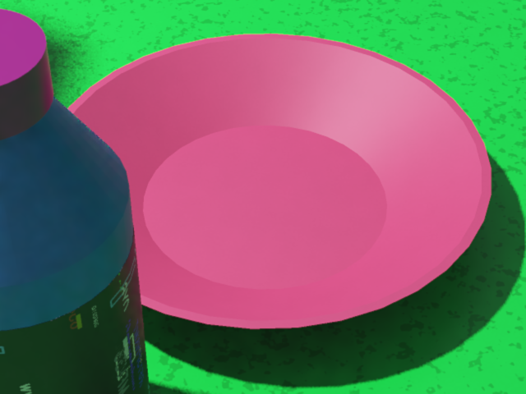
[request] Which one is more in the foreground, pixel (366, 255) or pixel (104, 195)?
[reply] pixel (104, 195)
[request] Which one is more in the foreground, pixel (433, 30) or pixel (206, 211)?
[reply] pixel (206, 211)
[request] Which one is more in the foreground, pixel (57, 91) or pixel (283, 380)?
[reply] pixel (283, 380)
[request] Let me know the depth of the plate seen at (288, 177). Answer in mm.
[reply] 411
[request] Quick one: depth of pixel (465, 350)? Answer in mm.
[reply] 359
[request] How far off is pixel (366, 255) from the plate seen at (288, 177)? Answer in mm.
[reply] 46
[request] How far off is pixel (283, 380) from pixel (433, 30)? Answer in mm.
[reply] 190
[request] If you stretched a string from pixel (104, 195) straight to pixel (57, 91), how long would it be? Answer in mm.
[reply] 199
